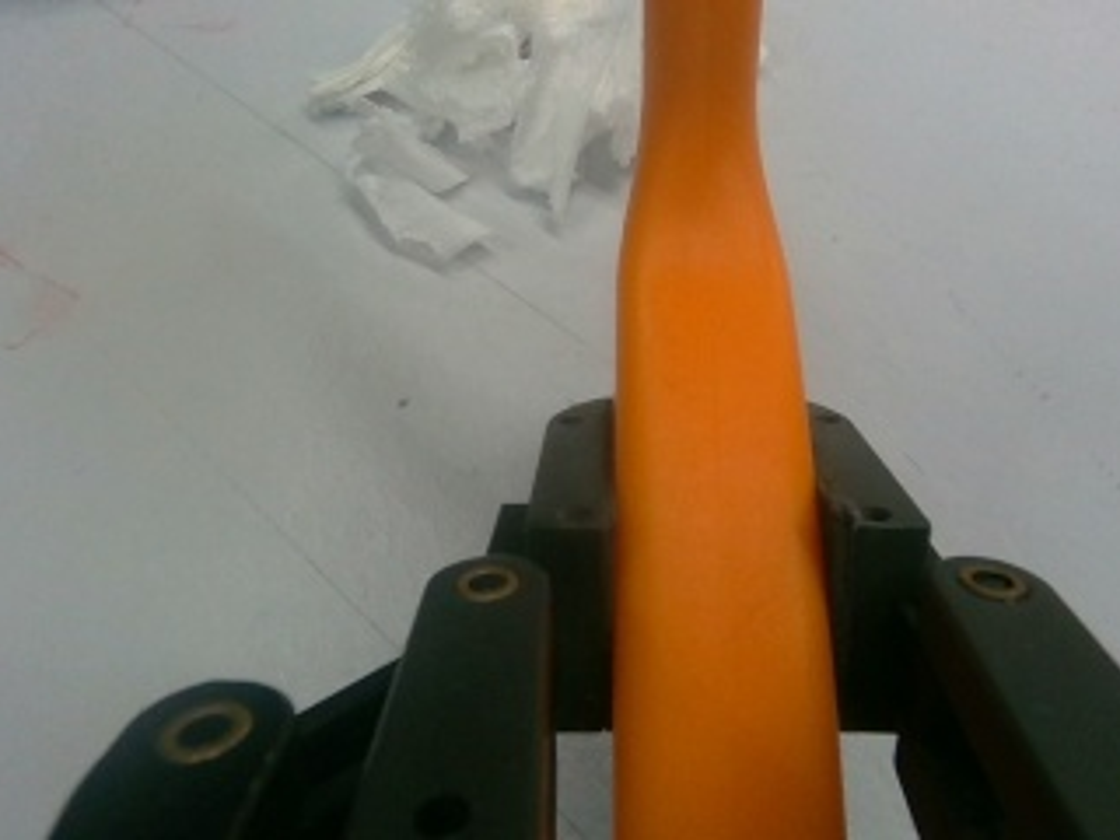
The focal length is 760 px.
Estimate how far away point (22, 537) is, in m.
0.184
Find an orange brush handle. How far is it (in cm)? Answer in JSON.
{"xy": [726, 708], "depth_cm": 7.2}
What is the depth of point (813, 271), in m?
0.235
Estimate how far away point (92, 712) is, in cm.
16.4
